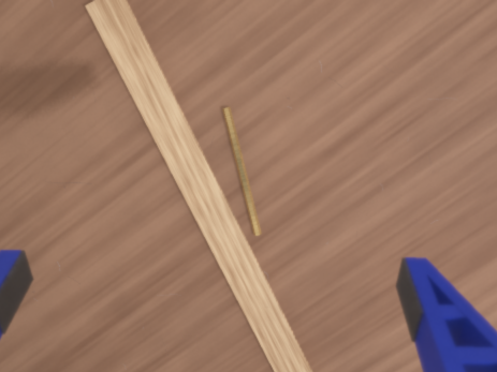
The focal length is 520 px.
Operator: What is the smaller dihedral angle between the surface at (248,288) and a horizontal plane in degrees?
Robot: 0 deg
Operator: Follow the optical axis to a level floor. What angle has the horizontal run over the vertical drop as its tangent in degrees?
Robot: 12 deg
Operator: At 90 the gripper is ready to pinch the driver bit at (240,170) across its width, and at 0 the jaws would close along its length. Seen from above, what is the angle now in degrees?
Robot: 75 deg
